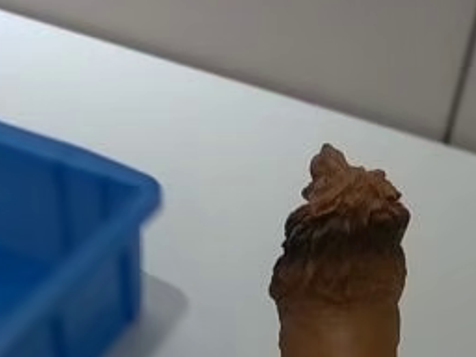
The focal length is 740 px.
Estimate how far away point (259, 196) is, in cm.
43.8
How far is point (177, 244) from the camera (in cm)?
39.6
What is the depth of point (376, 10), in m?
0.48
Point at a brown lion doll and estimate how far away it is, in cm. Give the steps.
Location: (339, 272)
Edge pixels: (279, 344), (396, 355)
Size in the image = √((396 - 279)² + (355 - 344)²) = 118 px
Real size ≈ 2.7 cm
Depth = focal length × real size / size in the image = 740 × 2.7 / 118 = 16.9 cm
